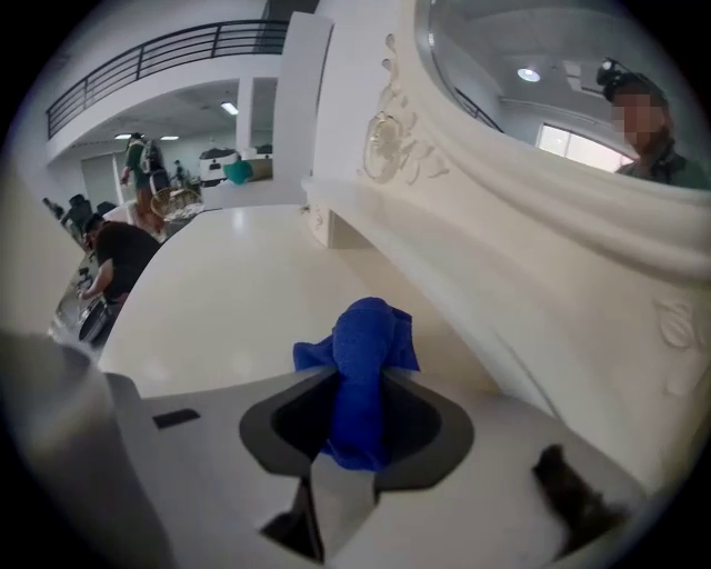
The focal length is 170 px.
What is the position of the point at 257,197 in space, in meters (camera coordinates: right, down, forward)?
(-0.671, -0.572, 0.933)

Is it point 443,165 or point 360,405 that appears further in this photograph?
point 443,165

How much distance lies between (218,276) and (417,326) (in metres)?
0.249

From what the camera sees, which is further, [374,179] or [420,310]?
[374,179]

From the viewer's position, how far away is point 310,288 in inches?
7.51

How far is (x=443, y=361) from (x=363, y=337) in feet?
0.308

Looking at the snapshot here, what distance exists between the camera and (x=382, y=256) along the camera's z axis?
0.276m

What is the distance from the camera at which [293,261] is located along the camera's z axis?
0.744 feet

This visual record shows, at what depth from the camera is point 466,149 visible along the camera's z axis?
130 mm

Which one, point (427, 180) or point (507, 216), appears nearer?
point (507, 216)

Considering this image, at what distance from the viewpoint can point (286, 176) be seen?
0.933m

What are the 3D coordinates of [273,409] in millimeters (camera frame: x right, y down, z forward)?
(-32, 47, 50)

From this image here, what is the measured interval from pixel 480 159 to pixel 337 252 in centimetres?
22.3

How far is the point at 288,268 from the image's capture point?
21.3 cm

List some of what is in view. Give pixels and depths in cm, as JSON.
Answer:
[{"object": "blue cloth", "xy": [362, 346], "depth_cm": 9.8}]

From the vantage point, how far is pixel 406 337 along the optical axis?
113 mm

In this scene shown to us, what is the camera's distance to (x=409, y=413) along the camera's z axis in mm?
66

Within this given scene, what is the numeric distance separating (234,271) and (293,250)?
92 mm
